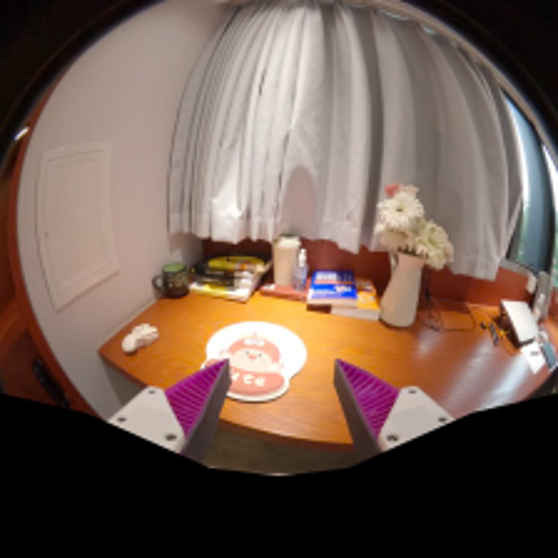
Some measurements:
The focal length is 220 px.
Find the depth of the white cup @ column 287, row 262. [inches]
27.4
Please compare the small white mouse @ column 140, row 337 and the dark mug @ column 170, row 280 and say which is nearer to the camera.
small white mouse
The wooden table @ column 424, row 362 or the blue box @ column 335, row 290: which one is farther away from the camera?
blue box
Can you tell how far the spot at column 272, row 185 is from the camera? [inches]
22.2
Give me the depth of the spot at column 235, row 277. [inches]
27.4
